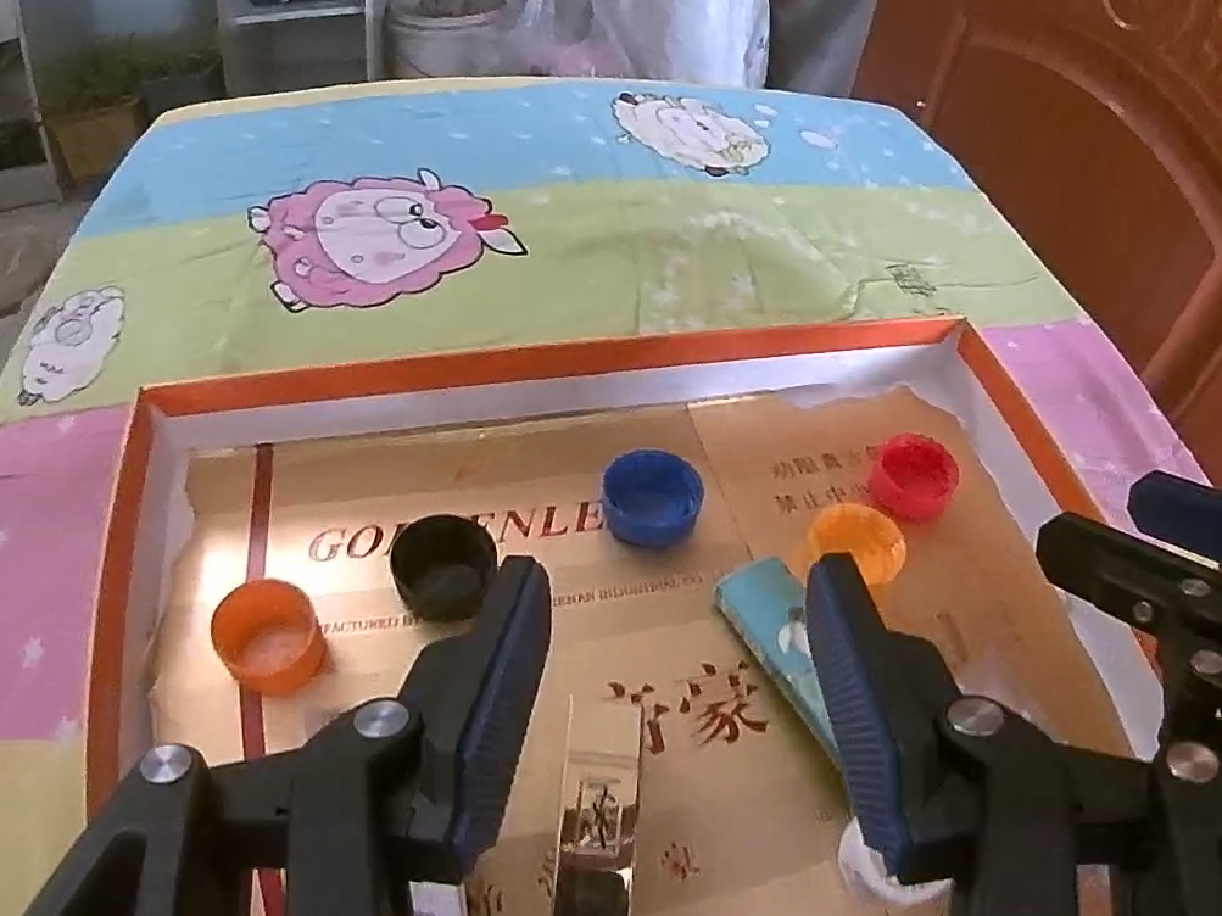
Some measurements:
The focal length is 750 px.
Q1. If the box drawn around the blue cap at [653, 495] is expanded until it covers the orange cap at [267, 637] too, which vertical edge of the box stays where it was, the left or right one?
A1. right

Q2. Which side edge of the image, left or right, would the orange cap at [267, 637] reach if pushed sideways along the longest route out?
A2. right

